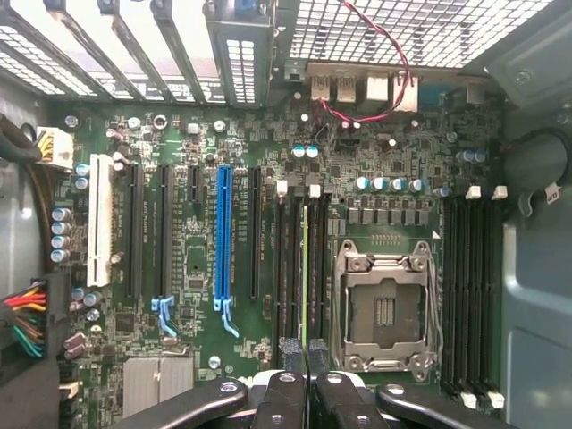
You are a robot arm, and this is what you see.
Query: How far away from the viewer does the empty CPU socket at [385, 308] sit, in centimetres?
Result: 25.3cm
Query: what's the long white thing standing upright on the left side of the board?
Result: a white expansion slot
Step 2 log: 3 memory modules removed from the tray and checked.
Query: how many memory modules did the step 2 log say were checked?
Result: The log said 3 memory modules were checked.
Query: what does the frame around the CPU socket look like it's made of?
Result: It looks like silver-coloured metal.
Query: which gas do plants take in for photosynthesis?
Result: carbon dioxide
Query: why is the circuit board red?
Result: It isn't red, the circuit board is green.
Query: Give me the range from the camera to the spot at [447, 189]. Answer in centimetres.
Result: 25.4cm
